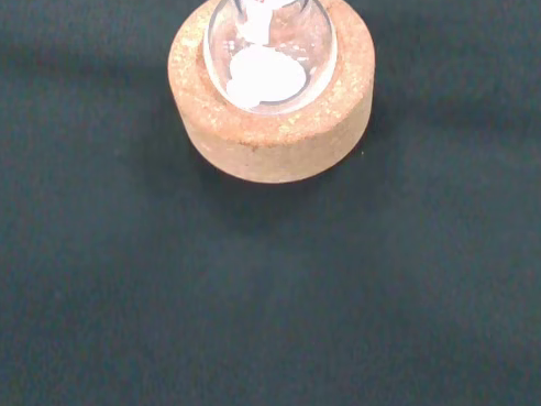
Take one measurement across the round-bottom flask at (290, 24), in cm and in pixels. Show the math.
Physical span ≈ 4.5 cm
Edges: (212, 15), (333, 29)
Span in pixels = √((333 − 212)² + (29 − 15)²) = 122 px
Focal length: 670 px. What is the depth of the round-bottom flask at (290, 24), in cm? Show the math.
Depth = focal length × physical span ÷ span in pixels = 670 × 4.5 ÷ 122 = 24.7 cm
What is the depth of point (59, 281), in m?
0.249
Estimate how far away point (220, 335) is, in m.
0.236
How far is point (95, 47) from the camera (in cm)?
29.9
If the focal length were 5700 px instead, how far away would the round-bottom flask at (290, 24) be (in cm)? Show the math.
Depth = focal length × physical span ÷ span in pixels = 5700 × 4.5 ÷ 122 = 210.2 cm
